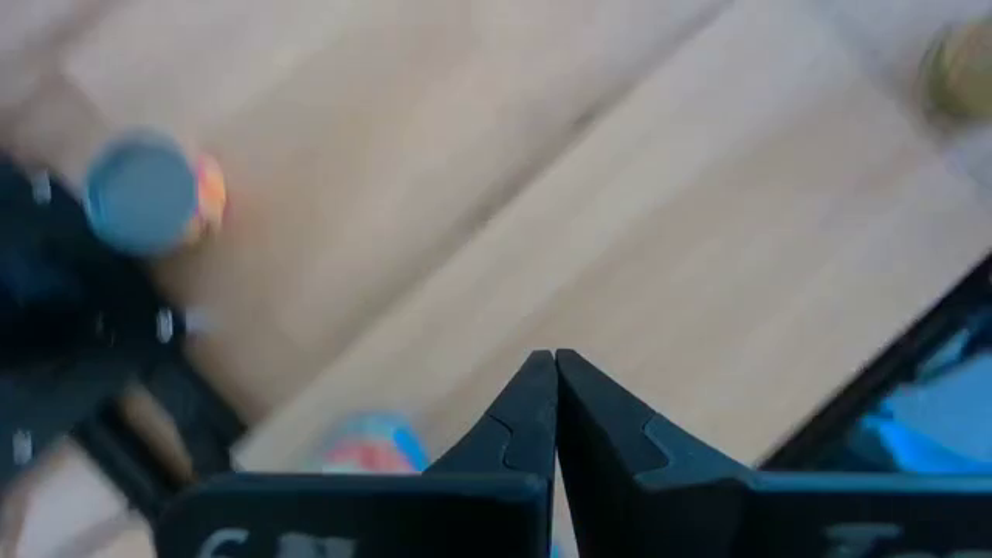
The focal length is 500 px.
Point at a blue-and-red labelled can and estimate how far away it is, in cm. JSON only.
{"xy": [157, 194], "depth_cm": 28.4}
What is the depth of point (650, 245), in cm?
27.1
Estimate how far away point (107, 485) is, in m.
0.31
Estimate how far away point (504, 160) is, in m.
0.32
